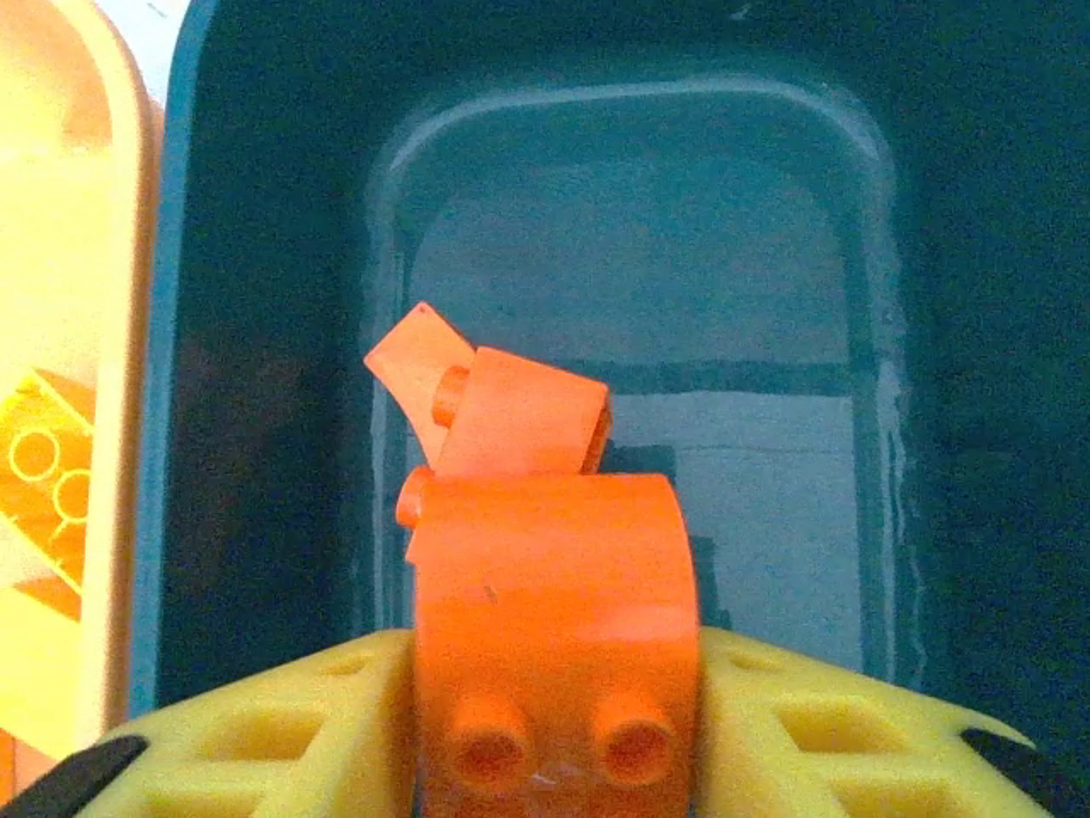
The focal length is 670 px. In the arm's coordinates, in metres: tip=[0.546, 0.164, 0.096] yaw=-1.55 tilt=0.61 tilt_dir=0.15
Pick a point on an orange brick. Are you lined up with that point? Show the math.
Orange brick: at (552, 588)
Spot straight below the gripper: (547, 663)
Gap right in the image ≈ 0.002 m
Gap up in the image ≈ 0.012 m
Image right, in the arm's axes = (cos(yaw), sin(yaw)) = (cos(-1.55), sin(-1.55)) = (0.021, -1.000)
Image up, in the arm's axes = (-sin(yaw), cos(yaw)) = (1.000, 0.021)
Move = gap right · image right + gap up · image up = 0.002 · (0.021, -1.000) + 0.012 · (1.000, 0.021) = (0.012, -0.002) m
New position = tip + move = (0.546, 0.164) + (0.012, -0.002) = (0.558, 0.162) m
Distance to move = √(0.012² + (-0.002)²) = 0.012 m
Lined up (within 0.02 m)? 0.012 < 0.02, so yes
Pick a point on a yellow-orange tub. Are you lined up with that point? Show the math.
Yellow-orange tub: at (86, 258)
Spot straight below the gripper: (547, 663)
Gap right in the image ≈ -0.140 m
Gap up in the image ≈ 0.095 m
Image right, in the arm's axes = (cos(yaw), sin(yaw)) = (cos(-1.55), sin(-1.55)) = (0.021, -1.000)
Image up, in the arm's axes = (-sin(yaw), cos(yaw)) = (1.000, 0.021)
Move = gap right · image right + gap up · image up = -0.140 · (0.021, -1.000) + 0.095 · (1.000, 0.021) = (0.092, 0.142) m
New position = tip + move = (0.546, 0.164) + (0.092, 0.142) = (0.638, 0.306) m
Distance to move = √(0.092² + 0.142²) = 0.169 m
Lined up (within 0.02 m)? 0.169 ≥ 0.02, so no
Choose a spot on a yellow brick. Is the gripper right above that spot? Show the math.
Yellow brick: at (53, 462)
Spot straight below the gripper: (547, 663)
Gap right in the image ≈ -0.127 m
Gap up in the image ≈ 0.034 m
Image right, in the arm's axes = (cos(yaw), sin(yaw)) = (cos(-1.55), sin(-1.55)) = (0.021, -1.000)
Image up, in the arm's axes = (-sin(yaw), cos(yaw)) = (1.000, 0.021)
Move = gap right · image right + gap up · image up = -0.127 · (0.021, -1.000) + 0.034 · (1.000, 0.021) = (0.031, 0.128) m
New position = tip + move = (0.546, 0.164) + (0.031, 0.128) = (0.577, 0.292) m
Distance to move = √(0.031² + 0.128²) = 0.132 m
Lined up (within 0.02 m)? 0.132 ≥ 0.02, so no
